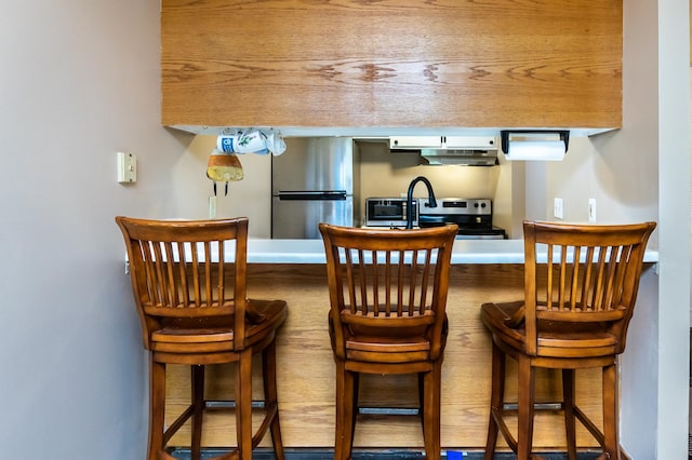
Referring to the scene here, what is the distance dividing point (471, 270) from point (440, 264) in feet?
1.77

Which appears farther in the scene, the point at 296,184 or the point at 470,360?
the point at 296,184

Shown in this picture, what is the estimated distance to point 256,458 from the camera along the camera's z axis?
172cm

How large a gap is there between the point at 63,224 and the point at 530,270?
143 centimetres

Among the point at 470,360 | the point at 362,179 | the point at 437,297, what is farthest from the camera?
the point at 362,179

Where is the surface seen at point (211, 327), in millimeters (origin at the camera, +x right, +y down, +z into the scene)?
(-448, 326, 1314)

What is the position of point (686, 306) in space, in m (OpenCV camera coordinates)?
(1.26, 0.28, 1.46)

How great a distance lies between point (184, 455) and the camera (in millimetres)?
1744

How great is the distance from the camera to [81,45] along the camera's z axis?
128 cm

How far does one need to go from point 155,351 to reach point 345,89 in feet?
4.18

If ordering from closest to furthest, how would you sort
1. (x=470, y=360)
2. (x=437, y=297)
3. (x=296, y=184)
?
(x=437, y=297) < (x=470, y=360) < (x=296, y=184)

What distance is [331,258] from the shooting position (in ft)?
3.96

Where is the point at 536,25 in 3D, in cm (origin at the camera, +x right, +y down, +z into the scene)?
(83, -89, 172)

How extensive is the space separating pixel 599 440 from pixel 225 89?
199cm

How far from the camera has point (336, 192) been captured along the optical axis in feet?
11.6

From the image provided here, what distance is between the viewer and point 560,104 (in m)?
1.72

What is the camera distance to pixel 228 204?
2836 millimetres

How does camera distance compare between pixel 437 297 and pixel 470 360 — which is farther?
pixel 470 360

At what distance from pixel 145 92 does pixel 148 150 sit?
24 cm

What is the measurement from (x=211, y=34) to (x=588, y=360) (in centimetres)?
194

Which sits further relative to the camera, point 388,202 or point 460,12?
point 388,202

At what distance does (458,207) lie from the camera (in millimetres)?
3959

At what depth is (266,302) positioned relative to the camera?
156cm
